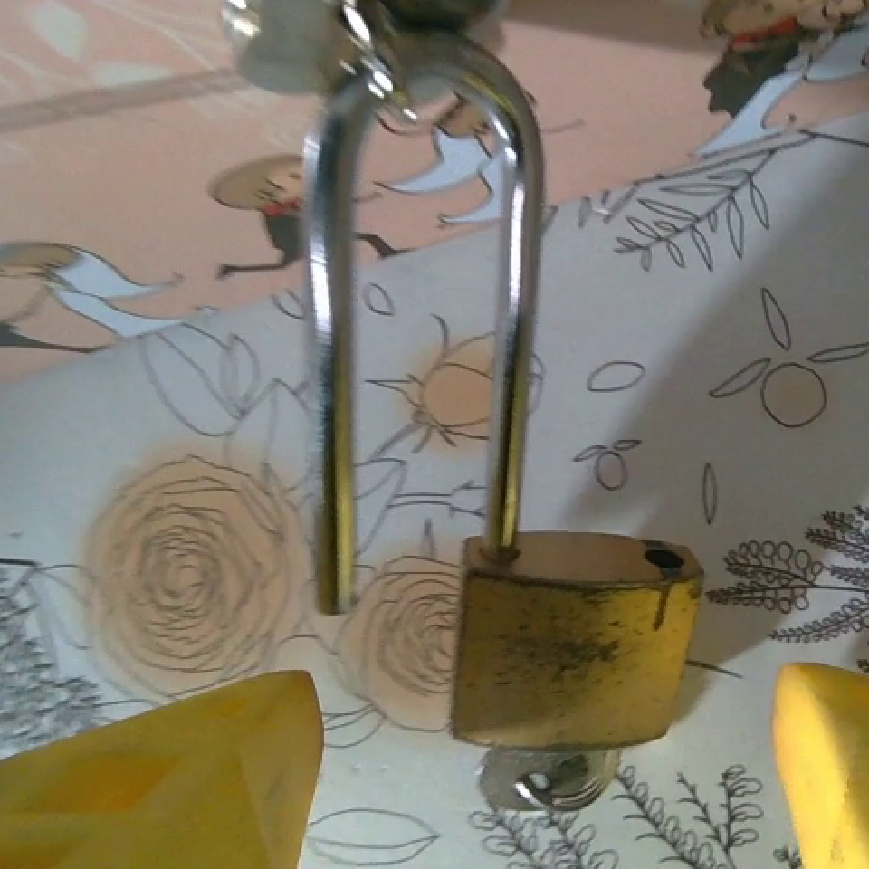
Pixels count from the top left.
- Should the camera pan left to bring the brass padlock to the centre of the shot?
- no
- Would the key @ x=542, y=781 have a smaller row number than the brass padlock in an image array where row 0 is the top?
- no
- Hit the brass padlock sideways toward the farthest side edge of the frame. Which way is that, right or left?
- left
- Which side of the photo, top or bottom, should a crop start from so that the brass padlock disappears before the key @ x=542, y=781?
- top
